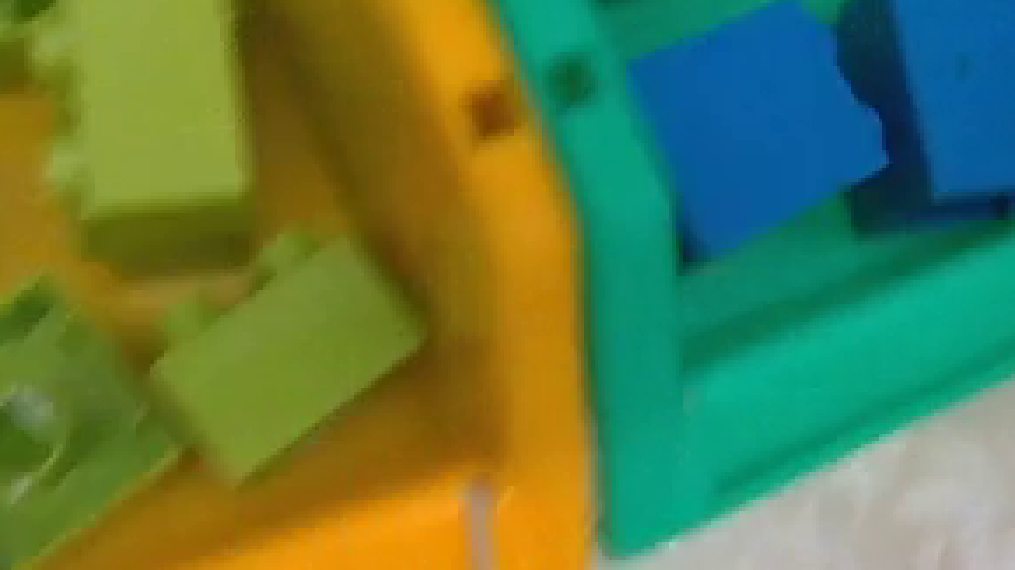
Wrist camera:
A guess about which side of the blue lego at 757,120 the lime green brick at 253,375 is on turned out correct. Which side was guessed, right or left?

left

If the image centre were the origin and the x-axis pointed right, would the lime green brick at 253,375's x value be positive or negative?

negative

